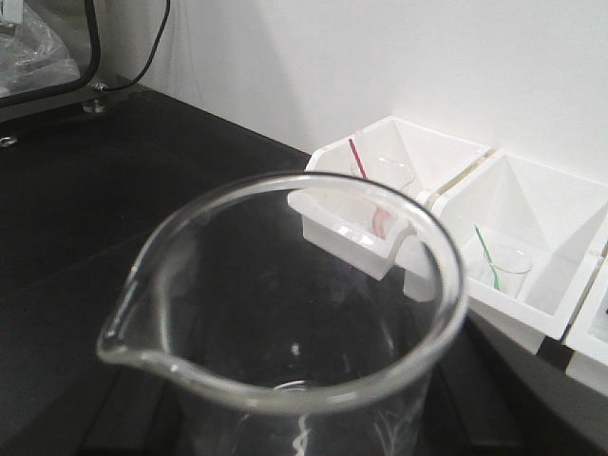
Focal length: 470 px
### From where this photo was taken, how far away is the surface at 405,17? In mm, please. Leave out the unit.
631

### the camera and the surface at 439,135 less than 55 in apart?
Yes

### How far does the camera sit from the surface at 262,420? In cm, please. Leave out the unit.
7.6

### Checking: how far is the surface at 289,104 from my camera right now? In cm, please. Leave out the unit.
81.8

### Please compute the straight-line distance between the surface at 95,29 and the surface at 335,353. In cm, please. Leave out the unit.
89.1

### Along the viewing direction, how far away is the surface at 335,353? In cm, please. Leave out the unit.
12.5

